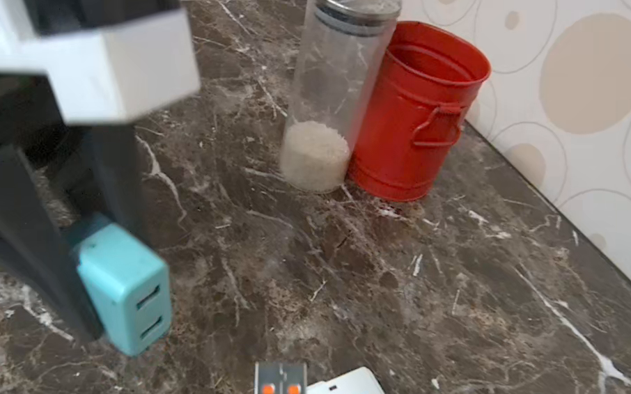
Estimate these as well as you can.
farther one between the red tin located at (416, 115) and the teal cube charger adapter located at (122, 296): The red tin
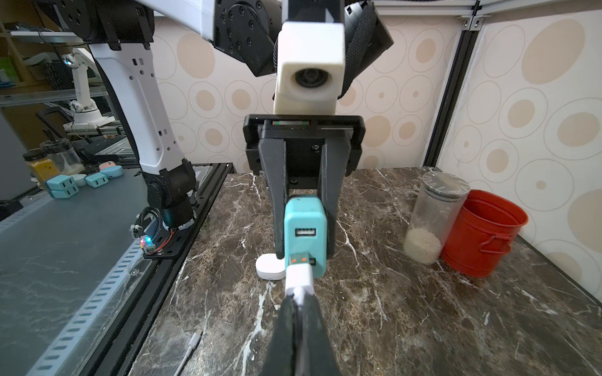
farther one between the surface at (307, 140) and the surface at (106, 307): The surface at (106, 307)
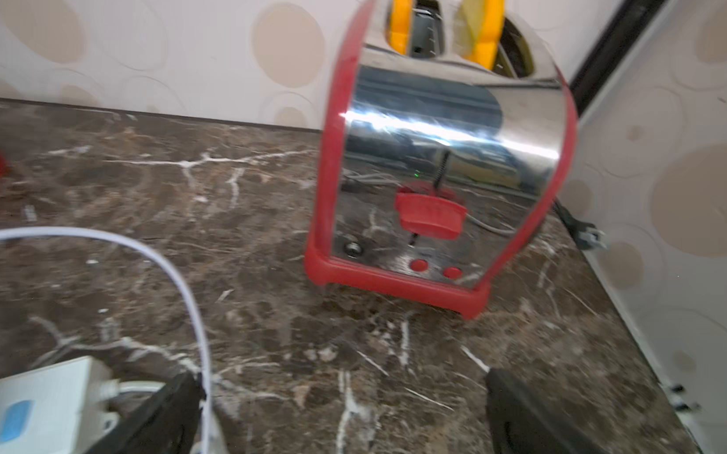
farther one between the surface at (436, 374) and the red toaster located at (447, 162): The surface at (436, 374)
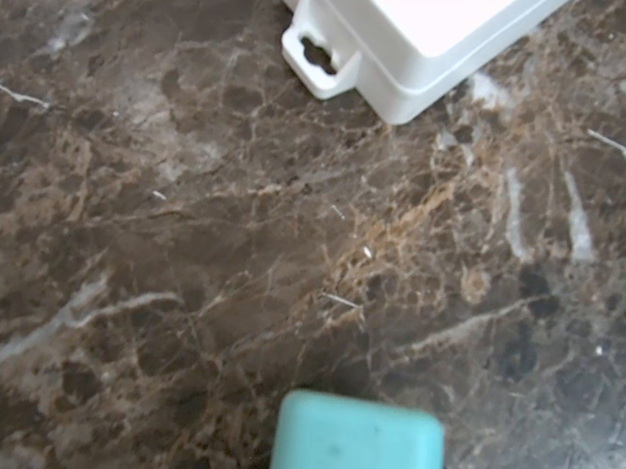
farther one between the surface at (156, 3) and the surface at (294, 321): The surface at (156, 3)
